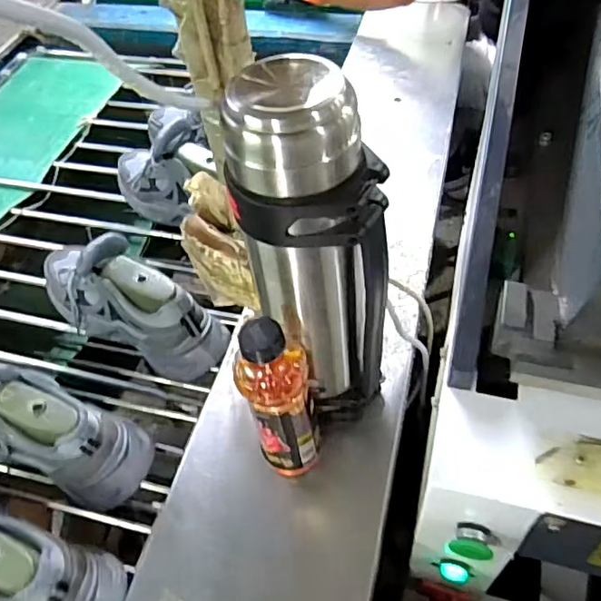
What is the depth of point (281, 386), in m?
0.529
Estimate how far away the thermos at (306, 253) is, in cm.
52.7
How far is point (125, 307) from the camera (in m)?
0.712
